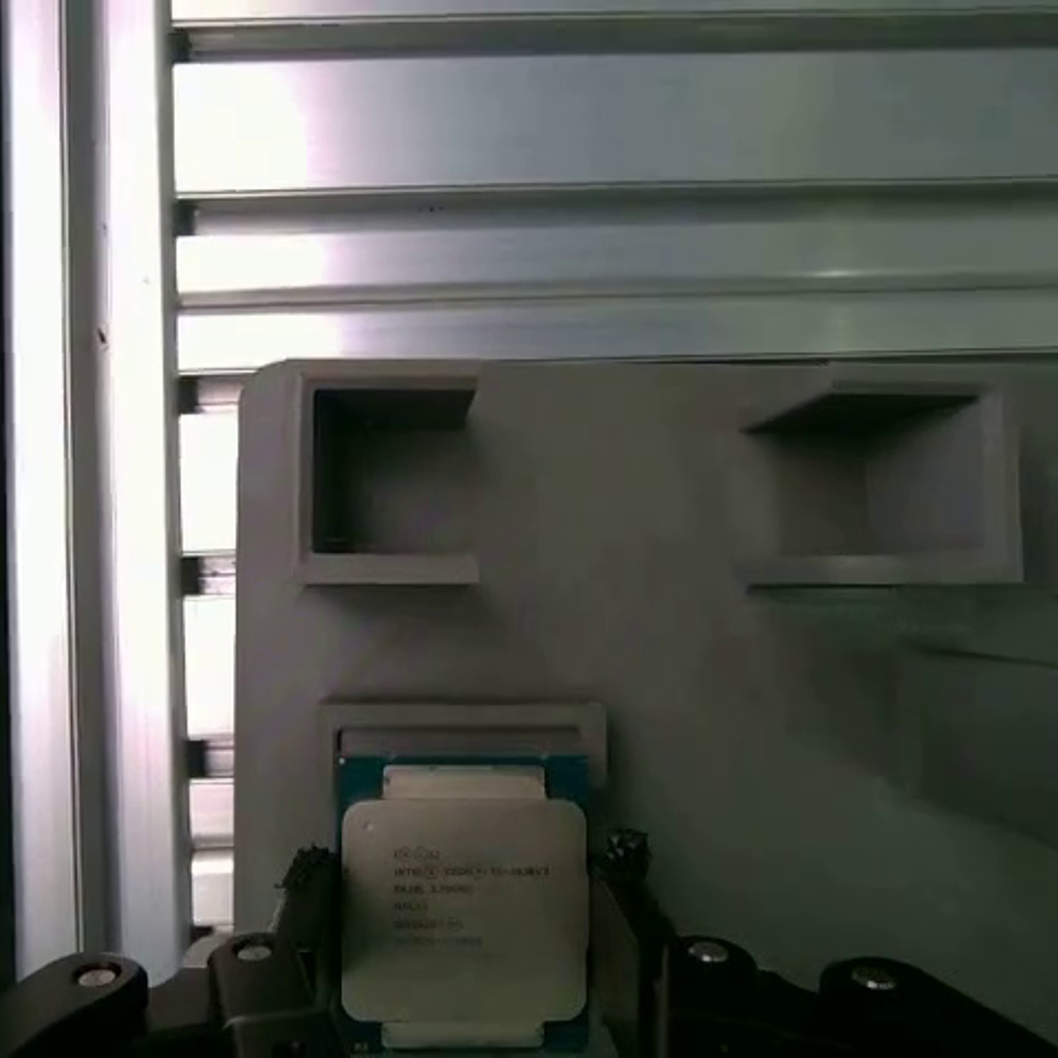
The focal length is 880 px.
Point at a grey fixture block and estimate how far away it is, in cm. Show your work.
Pixel: (893, 461)
Endpoints: (772, 476), (1017, 476)
Span in the image = 1017 - 772 = 245 px
Physical span ≈ 4.7 cm
Depth = focal length · physical span / span in the image = 880 · 4.7 / 245 = 16.9 cm
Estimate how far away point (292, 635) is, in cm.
18.6
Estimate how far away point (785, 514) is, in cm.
18.7
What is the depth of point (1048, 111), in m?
0.198
